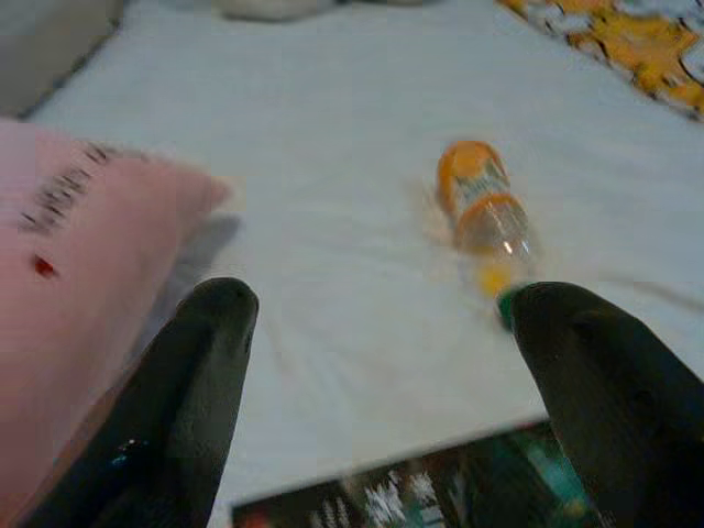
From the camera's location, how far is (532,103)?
533 millimetres

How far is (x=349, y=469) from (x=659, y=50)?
70.2 centimetres

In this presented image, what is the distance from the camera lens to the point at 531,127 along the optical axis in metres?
0.491

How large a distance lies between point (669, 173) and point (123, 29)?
2.889ft

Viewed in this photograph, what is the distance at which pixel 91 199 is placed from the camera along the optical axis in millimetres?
250

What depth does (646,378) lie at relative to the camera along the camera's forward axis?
63 mm

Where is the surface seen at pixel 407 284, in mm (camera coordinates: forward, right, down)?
(321, 42, 16)

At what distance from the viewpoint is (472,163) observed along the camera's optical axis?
358mm

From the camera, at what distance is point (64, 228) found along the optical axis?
229 mm

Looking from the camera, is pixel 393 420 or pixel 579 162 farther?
pixel 579 162

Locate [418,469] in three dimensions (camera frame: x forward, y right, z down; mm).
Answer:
(223, 35, 103)

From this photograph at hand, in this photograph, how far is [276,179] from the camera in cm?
42.6

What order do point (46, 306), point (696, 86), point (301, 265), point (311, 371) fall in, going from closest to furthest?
point (46, 306)
point (311, 371)
point (301, 265)
point (696, 86)

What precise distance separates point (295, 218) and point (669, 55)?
57.8 centimetres

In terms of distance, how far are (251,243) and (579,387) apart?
1.012 ft

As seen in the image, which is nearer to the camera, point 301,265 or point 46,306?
point 46,306

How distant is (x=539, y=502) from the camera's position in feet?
0.682

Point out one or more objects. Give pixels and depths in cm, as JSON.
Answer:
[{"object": "orange-capped bottle", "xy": [483, 204], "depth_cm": 32.8}]
